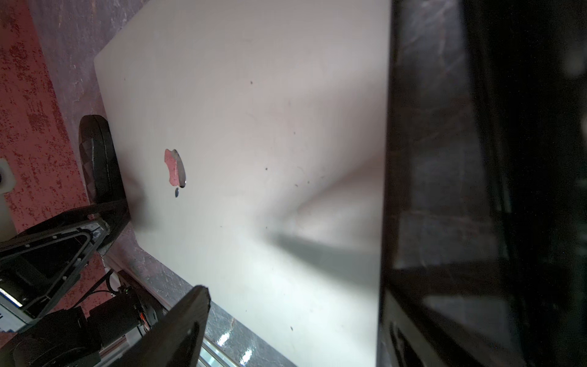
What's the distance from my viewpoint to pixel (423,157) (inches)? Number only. 2.9
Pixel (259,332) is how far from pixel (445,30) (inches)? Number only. 7.2
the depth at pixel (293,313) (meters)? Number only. 0.123
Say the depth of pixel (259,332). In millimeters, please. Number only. 149
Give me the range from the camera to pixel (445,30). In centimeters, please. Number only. 6.2
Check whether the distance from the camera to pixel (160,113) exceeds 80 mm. yes
